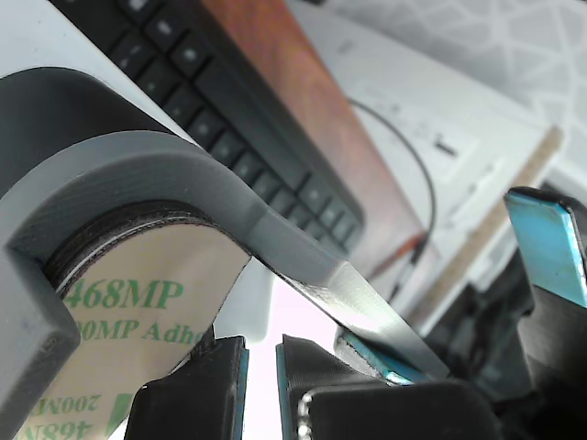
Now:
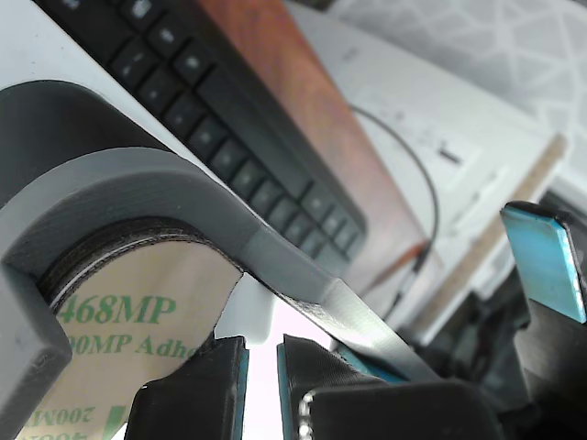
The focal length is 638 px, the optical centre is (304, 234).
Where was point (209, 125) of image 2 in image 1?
[207, 116]
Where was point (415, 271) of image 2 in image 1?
[413, 263]
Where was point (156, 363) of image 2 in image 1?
[163, 350]
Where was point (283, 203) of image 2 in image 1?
[281, 194]
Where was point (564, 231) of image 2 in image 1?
[569, 216]
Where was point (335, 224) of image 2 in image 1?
[332, 215]
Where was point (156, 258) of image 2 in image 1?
[164, 241]
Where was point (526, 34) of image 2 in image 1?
[521, 26]
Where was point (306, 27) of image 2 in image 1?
[302, 20]
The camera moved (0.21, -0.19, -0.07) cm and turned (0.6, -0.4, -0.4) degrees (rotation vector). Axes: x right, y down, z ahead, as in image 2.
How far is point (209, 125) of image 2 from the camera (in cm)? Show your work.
Match in image 1: (207, 116)
Lens distortion: small
With the camera's turn undone = (207, 116) rotated by (-0.6, 0.4, 0.4) degrees = (213, 122)
Shift in x = 213 - 209 = 4 px, too small to triangulate
Depth by eye ≈ 51.5 cm
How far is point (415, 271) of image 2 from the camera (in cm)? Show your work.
Match in image 1: (413, 263)
Lens distortion: small
With the camera's turn undone = (413, 263) rotated by (-0.6, 0.4, 0.4) degrees = (417, 271)
Shift in x = 417 - 415 = 2 px, too small to triangulate
Depth by eye ≈ 95.3 cm
